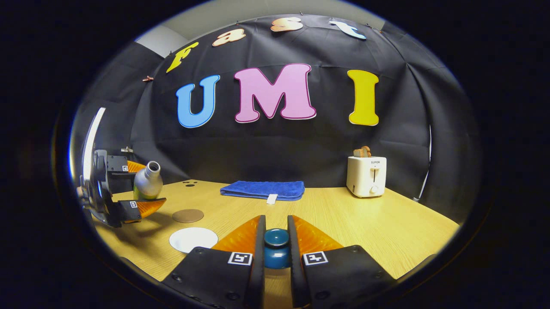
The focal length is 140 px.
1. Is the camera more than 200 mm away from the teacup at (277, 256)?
No.
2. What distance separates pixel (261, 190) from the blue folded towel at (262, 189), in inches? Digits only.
0.2
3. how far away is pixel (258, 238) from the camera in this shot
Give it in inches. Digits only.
3.6
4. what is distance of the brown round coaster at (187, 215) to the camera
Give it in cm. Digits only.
32.0
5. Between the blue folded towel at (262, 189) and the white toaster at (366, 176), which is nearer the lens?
white toaster
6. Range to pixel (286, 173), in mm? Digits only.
688
